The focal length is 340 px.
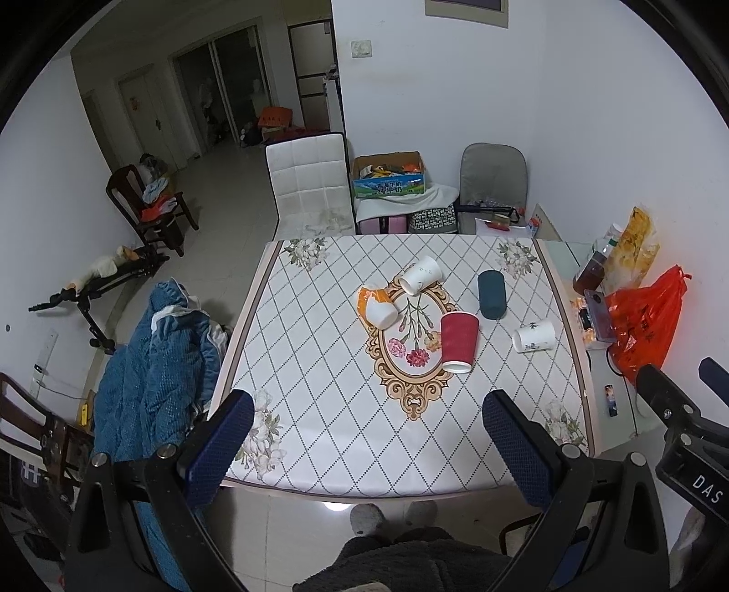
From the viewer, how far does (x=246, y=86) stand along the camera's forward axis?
322.4 cm

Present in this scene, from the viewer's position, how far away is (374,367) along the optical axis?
0.766 m

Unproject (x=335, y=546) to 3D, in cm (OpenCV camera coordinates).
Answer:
(-13.1, 100.3, 113.2)

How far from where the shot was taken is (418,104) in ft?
4.745

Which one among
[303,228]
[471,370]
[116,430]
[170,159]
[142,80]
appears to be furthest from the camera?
[170,159]

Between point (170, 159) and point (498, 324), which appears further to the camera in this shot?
point (170, 159)

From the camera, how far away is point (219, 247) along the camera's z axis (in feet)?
7.521

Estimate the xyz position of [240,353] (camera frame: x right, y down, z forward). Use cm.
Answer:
(-33.0, 11.9, 83.1)

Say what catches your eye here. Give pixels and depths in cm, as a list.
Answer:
- red ribbed paper cup (458, 341): 72.3 cm
- blue jacket (155, 359): 116.6 cm
- orange-and-white cup (377, 306): 78.9 cm
- dark teal cup (491, 294): 81.2 cm
- white chair (310, 187): 158.2 cm
- patterned table (319, 410): 71.4 cm

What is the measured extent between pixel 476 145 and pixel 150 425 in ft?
6.757

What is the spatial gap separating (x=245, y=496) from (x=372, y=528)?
23.36 inches

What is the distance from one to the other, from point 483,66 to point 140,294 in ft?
8.563

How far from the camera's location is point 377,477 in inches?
24.35

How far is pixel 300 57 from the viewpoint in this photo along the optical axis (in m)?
2.811

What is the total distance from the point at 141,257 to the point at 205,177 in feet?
4.758

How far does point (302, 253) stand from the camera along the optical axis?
1015mm

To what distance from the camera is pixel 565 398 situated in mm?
694

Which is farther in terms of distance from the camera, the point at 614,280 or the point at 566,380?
the point at 614,280
